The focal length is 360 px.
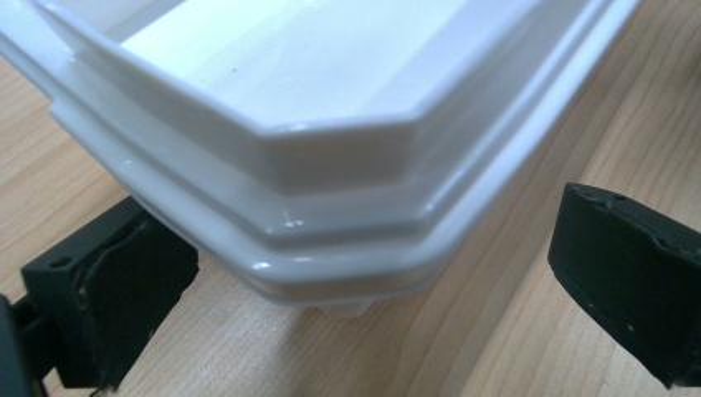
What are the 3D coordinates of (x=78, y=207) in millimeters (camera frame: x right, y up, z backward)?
(-138, -4, -181)

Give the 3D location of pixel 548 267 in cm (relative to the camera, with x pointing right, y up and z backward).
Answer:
(9.4, -3.2, -16.9)

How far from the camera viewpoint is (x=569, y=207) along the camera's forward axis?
0.074 m

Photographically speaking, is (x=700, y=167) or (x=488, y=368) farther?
(x=700, y=167)

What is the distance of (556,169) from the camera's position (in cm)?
19.2

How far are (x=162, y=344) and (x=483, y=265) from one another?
0.149m

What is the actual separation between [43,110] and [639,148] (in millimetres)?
339

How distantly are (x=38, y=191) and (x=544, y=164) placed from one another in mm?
268

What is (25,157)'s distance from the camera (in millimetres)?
193

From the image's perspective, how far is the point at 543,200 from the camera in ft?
0.604

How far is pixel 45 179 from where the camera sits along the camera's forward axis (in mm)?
188

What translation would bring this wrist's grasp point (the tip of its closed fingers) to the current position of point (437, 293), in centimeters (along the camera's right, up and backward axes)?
(3.5, -4.8, -5.6)

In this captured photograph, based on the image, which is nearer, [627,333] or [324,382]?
[627,333]

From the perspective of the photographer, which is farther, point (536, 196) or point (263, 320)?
point (536, 196)

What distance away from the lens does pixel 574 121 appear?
205 mm

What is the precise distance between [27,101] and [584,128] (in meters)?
0.323

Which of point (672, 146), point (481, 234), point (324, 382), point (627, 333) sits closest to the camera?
point (627, 333)

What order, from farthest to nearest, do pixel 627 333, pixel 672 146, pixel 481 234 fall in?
1. pixel 672 146
2. pixel 481 234
3. pixel 627 333

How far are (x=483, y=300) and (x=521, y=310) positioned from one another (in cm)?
1.7

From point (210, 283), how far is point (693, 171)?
256 mm

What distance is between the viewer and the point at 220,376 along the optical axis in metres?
0.150

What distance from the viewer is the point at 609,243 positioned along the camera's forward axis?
64mm

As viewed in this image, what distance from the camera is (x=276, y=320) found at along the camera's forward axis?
15.9cm

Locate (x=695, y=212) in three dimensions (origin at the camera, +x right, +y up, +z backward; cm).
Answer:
(17.5, -0.7, -18.1)

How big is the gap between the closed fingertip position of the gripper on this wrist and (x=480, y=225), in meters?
0.095

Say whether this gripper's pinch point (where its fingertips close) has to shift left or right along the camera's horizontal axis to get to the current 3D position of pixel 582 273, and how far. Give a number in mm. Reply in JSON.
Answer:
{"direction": "right", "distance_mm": 41}

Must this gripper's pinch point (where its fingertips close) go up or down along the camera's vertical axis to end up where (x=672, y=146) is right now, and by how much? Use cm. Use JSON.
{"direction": "up", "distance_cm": 2.5}
